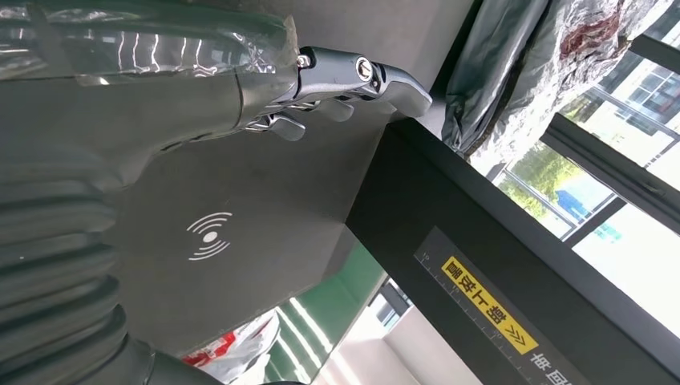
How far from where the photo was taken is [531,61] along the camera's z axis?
34.7 cm

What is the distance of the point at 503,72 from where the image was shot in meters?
0.360

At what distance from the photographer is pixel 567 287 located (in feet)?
0.805

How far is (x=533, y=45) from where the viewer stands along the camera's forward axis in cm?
34.3

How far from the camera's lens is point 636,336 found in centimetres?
22.6

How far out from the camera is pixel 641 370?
0.737 ft

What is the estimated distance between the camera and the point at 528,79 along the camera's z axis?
1.173 feet

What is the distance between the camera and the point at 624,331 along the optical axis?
22.7cm
